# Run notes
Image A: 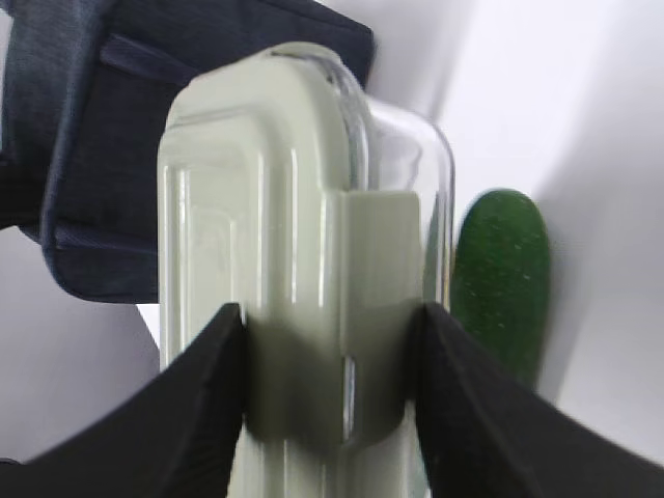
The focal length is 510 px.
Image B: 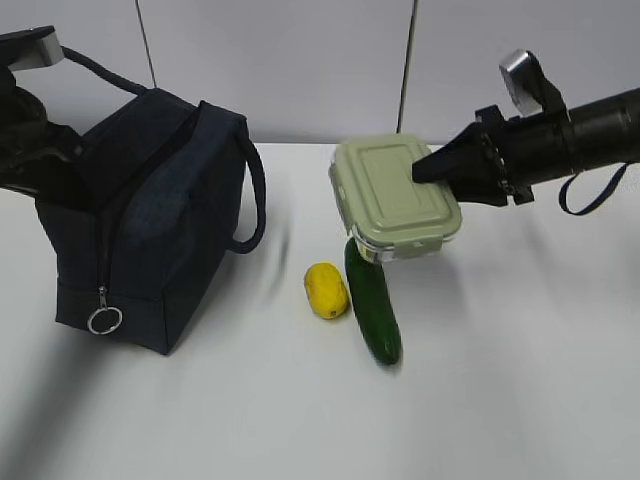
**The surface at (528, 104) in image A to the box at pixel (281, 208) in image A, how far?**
I'd say 19.1 cm.

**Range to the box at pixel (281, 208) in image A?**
The depth is 10.0 cm.

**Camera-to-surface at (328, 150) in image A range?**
Depth: 9.4 cm.

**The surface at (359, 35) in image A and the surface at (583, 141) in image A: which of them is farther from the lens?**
It would be the surface at (359, 35) in image A.

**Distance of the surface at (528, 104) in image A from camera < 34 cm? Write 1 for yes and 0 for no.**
1

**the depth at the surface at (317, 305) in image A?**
That's 9.5 cm.

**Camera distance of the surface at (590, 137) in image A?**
Depth: 21.9 cm.

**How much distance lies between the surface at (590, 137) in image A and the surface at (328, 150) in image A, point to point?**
Around 16.9 cm, point to point.

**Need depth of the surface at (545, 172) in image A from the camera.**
About 23.6 cm from the camera.

